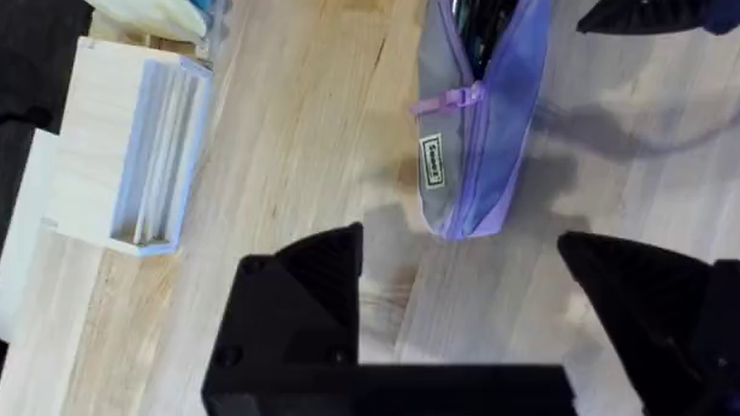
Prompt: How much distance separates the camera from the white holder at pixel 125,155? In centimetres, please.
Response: roughly 39.1 cm

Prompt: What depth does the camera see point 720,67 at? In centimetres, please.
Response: roughly 34.4 cm

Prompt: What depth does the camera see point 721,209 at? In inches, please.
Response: roughly 13.5 in

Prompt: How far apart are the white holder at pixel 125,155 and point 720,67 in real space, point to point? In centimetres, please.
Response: roughly 49.6 cm

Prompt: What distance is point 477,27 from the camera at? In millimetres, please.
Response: roughly 305 mm

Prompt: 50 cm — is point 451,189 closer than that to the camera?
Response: yep

